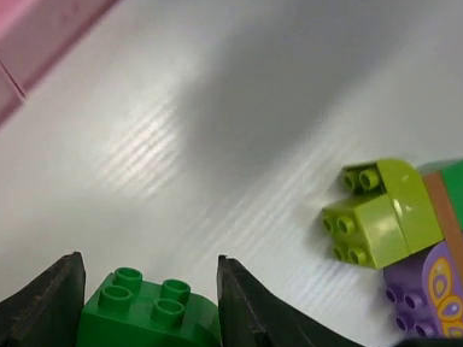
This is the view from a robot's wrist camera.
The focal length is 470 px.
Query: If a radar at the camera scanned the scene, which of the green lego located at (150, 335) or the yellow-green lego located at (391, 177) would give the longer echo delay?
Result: The yellow-green lego.
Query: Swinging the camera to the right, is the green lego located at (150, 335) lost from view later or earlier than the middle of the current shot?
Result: Earlier.
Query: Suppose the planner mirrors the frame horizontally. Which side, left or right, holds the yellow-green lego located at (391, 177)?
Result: Left.
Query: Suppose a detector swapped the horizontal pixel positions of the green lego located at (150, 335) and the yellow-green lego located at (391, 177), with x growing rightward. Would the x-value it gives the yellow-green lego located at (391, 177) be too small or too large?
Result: Too small.
